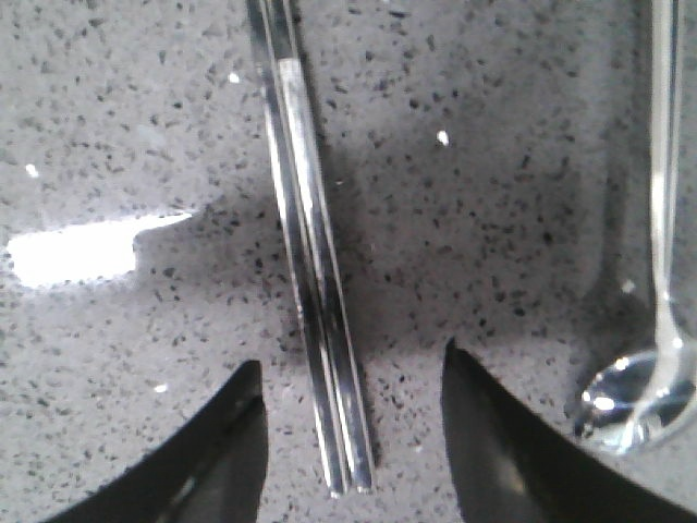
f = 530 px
planar end effector move to the spoon at column 635, row 403: Right: 0.08 m / down: 0.02 m.
